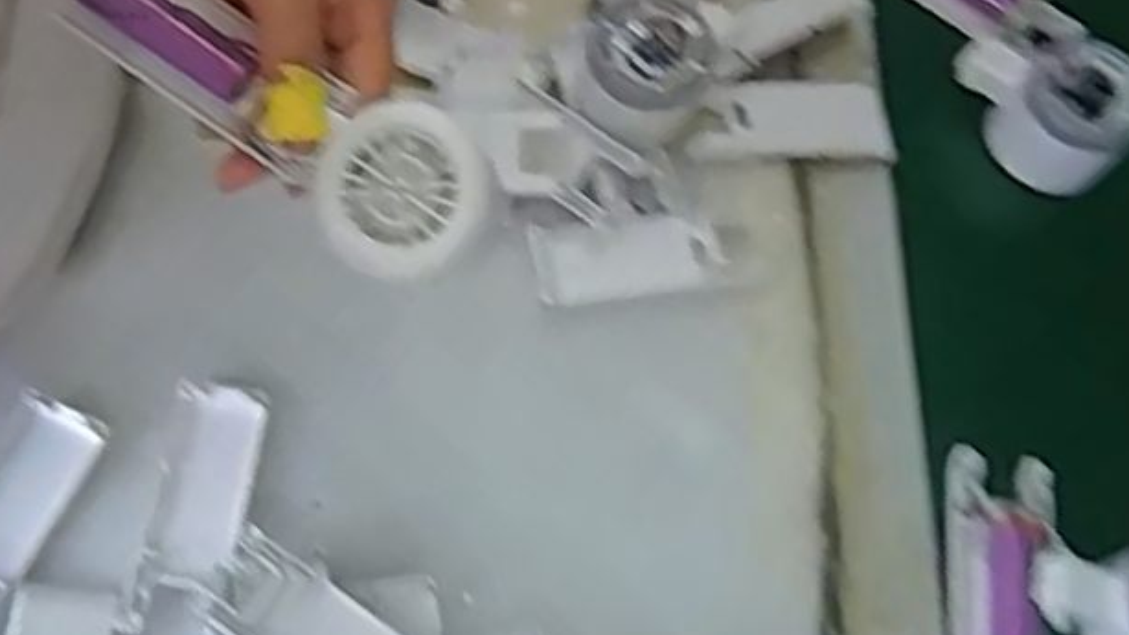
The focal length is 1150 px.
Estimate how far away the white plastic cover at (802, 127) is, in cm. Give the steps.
Opposite edges: (682, 151), (896, 151)
True size ~ 10.6 cm
Size in pixels = 896 - 682 = 214 px
Distance = focal length * true size / size in pixels = 1150 * 10.6 / 214 = 57.0 cm
